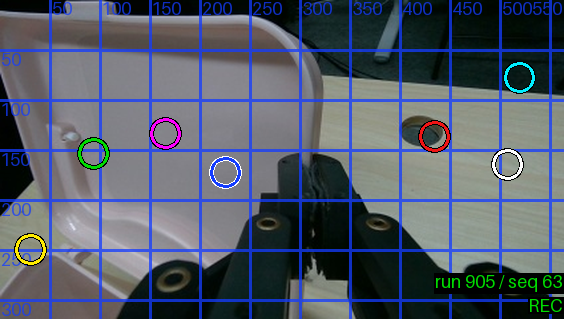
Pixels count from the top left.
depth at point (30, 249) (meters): 0.385
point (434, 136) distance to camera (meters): 0.352
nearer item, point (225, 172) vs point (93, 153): point (225, 172)
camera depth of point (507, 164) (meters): 0.305
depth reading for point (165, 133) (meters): 0.192
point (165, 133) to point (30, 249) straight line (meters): 0.351
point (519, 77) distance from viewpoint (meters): 1.102
